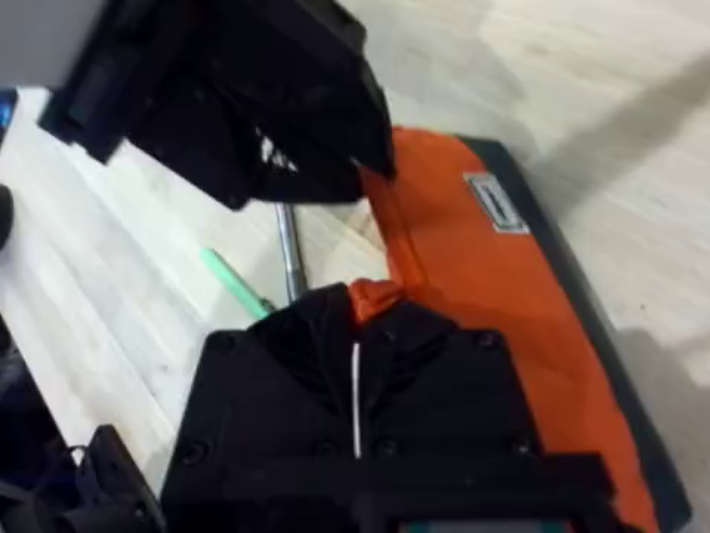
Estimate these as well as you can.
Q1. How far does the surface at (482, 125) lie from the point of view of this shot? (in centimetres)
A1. 31.7 centimetres.

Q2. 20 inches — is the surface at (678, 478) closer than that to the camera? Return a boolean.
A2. True

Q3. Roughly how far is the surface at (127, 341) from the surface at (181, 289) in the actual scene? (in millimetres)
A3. 88 millimetres.

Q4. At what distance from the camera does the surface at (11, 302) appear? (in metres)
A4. 0.660 metres.

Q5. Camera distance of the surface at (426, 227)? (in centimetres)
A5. 23.1 centimetres.

